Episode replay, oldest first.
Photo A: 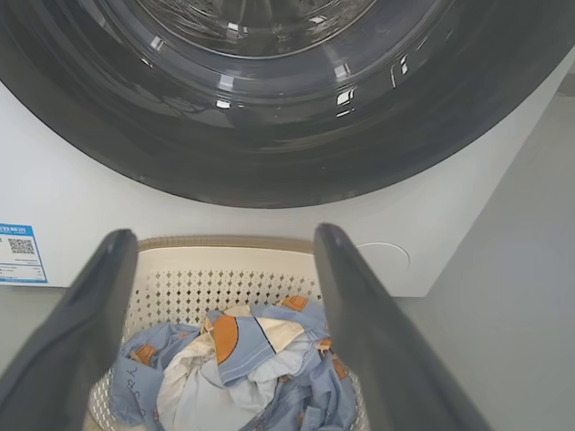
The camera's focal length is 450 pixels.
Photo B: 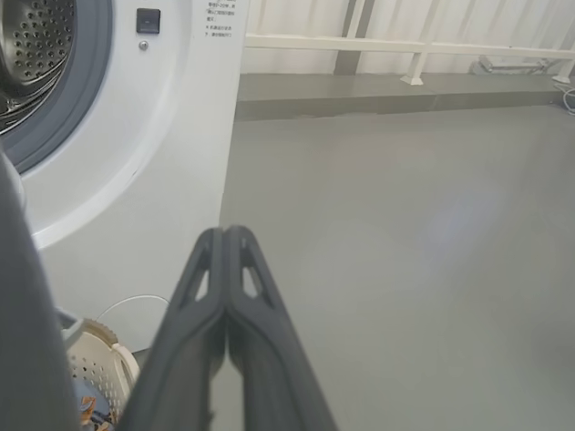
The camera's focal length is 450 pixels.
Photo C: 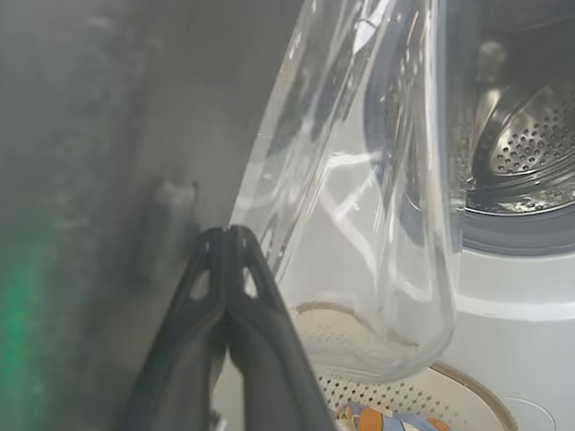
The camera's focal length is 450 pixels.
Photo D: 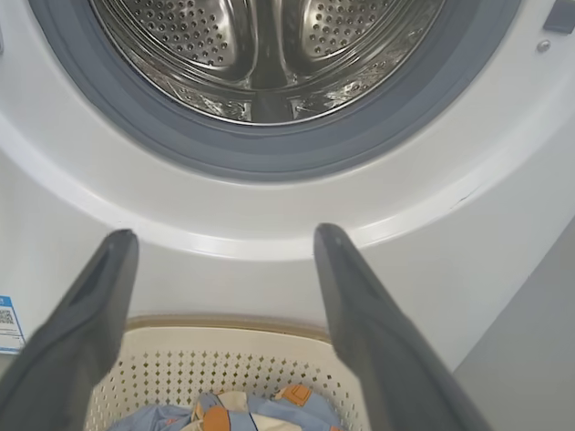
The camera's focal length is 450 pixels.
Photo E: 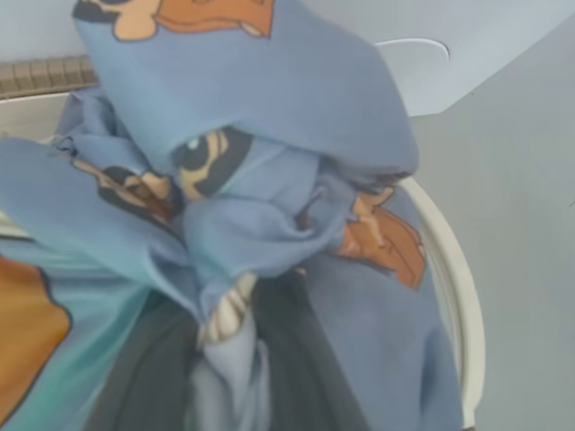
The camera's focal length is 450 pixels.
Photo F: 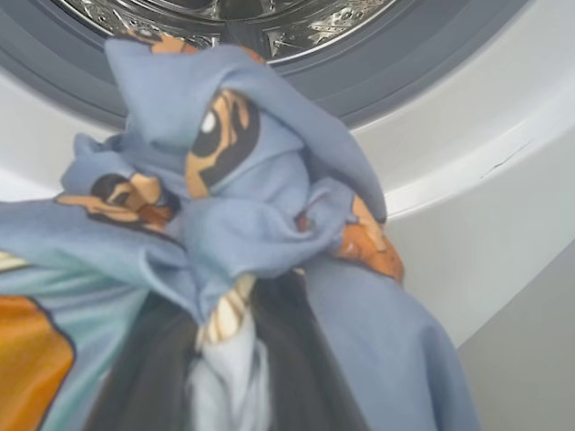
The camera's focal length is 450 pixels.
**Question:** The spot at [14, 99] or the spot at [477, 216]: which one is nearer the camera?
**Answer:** spot at [14, 99]

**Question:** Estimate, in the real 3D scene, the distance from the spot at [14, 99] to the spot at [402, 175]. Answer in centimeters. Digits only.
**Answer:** 24.2

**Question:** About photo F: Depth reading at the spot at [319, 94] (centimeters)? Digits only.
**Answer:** 26.4

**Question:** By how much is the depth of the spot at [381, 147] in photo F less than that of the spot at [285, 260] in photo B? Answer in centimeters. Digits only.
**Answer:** 56.3

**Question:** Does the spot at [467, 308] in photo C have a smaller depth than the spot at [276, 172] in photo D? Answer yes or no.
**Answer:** No.

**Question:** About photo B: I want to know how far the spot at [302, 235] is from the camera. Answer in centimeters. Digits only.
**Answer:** 93.2

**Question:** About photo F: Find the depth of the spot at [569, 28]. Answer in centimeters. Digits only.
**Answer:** 24.0

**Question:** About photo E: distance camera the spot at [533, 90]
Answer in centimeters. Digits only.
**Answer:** 40.5

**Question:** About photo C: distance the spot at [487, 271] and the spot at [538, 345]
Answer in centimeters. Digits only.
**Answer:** 10.2

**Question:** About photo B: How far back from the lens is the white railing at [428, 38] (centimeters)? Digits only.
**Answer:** 145.4

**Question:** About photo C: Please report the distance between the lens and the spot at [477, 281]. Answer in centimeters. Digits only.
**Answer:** 55.6

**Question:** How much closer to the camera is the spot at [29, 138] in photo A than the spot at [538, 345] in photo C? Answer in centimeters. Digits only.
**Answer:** 16.9

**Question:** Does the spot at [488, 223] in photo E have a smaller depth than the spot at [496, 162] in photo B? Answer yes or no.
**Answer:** Yes.

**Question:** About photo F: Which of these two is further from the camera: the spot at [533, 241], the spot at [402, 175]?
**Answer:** spot at [533, 241]

